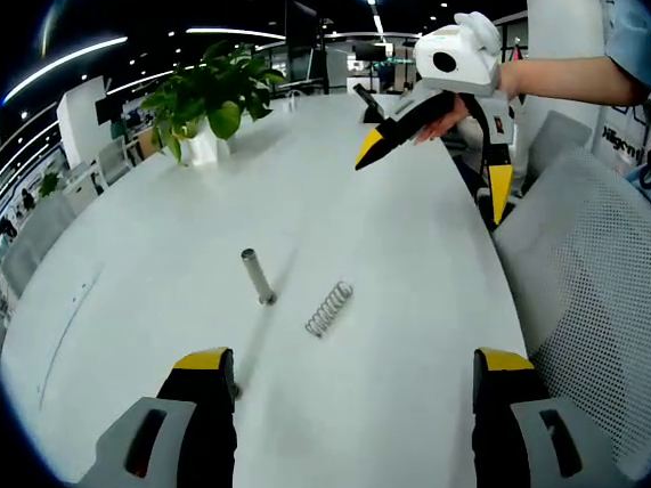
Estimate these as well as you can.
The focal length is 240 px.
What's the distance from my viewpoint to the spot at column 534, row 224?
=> 7.3 inches.
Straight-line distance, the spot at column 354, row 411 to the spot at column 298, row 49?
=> 237.7 inches.
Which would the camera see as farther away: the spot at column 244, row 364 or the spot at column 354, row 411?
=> The spot at column 244, row 364.
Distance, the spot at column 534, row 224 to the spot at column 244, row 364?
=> 12.2 inches.
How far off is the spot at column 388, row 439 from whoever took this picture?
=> 4.5 inches.
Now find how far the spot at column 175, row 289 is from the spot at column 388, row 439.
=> 10.1 inches.
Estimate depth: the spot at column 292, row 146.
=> 21.6 inches.
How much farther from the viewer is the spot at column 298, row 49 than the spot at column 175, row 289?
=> 152.6 inches.
